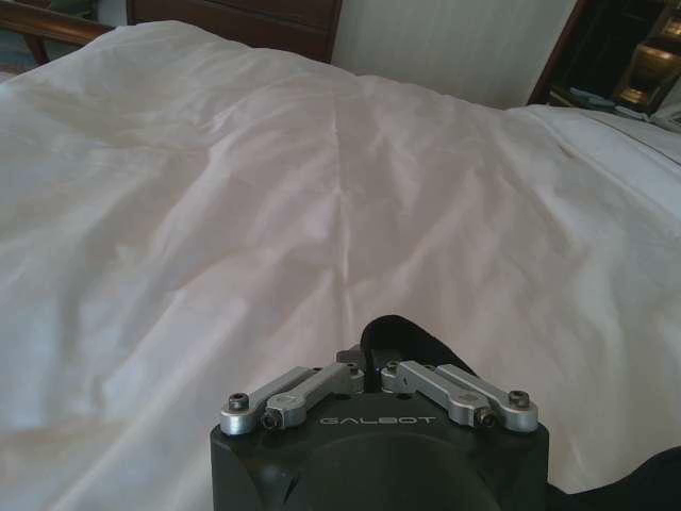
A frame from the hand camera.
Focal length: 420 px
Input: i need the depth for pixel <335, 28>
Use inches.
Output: 93.1 in.
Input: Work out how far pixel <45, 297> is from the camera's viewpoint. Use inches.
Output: 12.4 in.
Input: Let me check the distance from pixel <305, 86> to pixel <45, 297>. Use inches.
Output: 27.2 in.
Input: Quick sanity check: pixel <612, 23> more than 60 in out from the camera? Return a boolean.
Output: True
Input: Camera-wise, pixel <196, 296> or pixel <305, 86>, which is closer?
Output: Pixel <196, 296>.
